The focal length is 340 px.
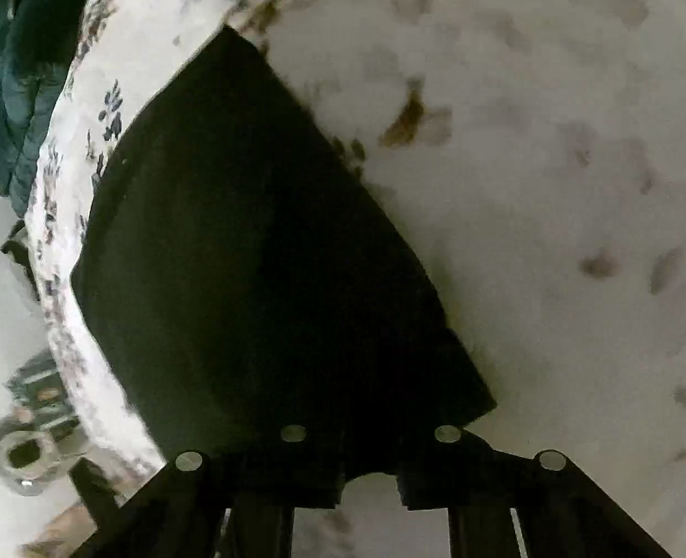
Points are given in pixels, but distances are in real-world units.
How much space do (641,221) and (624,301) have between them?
3.2 cm

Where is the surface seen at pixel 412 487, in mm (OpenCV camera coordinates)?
(15, 47, 65)

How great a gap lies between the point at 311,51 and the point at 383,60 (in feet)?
0.139

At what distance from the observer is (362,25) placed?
132mm

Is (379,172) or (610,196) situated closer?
(610,196)

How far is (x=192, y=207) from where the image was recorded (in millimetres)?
166

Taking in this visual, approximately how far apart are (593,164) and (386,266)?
9.4 centimetres

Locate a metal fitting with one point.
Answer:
(25, 452)

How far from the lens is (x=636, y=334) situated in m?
0.098

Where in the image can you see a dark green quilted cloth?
[22,85]

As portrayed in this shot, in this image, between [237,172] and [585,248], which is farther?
[237,172]

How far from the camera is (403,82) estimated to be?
0.129 meters

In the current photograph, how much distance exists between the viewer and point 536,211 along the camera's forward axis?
0.369 feet

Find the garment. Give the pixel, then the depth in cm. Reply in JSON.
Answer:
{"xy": [261, 257], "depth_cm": 15.0}

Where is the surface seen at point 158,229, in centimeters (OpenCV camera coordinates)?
(-10.8, -2.8, 17.7)

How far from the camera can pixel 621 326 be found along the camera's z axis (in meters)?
0.101

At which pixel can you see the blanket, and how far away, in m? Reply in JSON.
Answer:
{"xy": [567, 179], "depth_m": 0.105}

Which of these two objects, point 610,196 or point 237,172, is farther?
point 237,172

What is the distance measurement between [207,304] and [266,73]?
0.127 meters

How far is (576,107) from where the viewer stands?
97 mm

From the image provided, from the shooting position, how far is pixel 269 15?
0.521 feet
